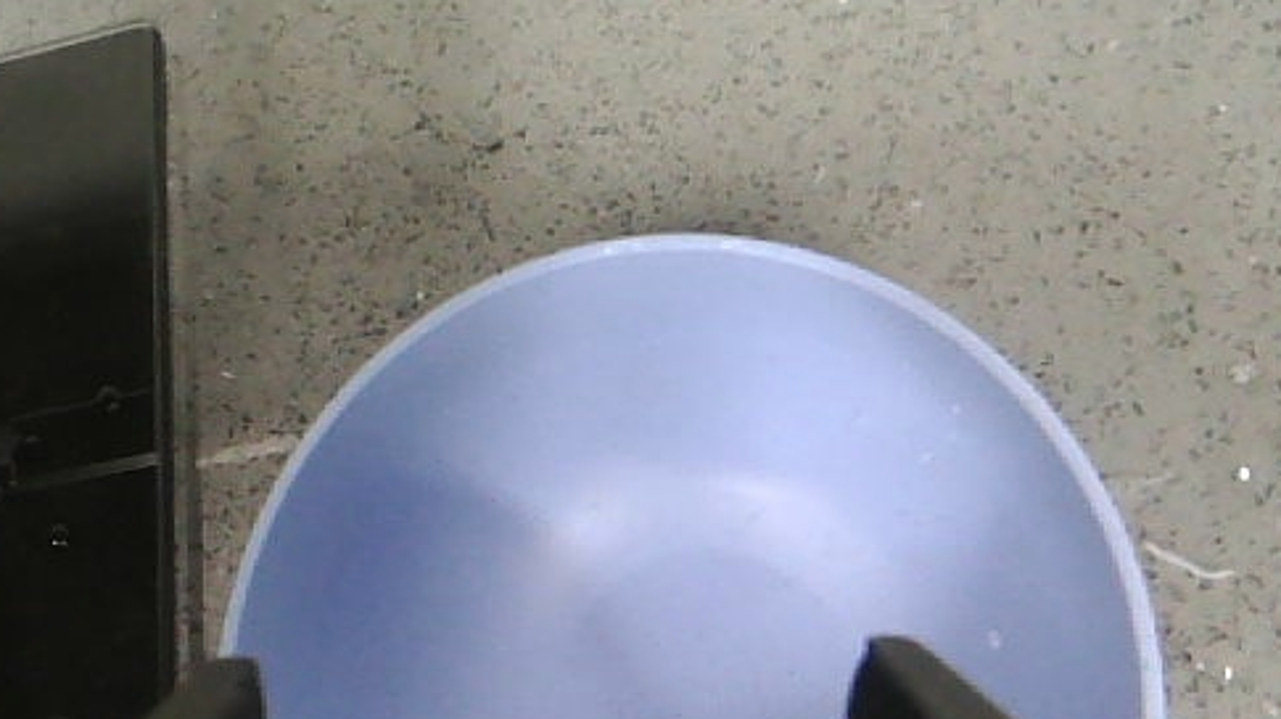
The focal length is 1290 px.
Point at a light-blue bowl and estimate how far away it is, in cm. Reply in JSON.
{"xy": [582, 556], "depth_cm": 28.1}
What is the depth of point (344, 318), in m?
0.326
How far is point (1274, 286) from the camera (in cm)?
27.3
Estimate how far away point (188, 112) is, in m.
0.360
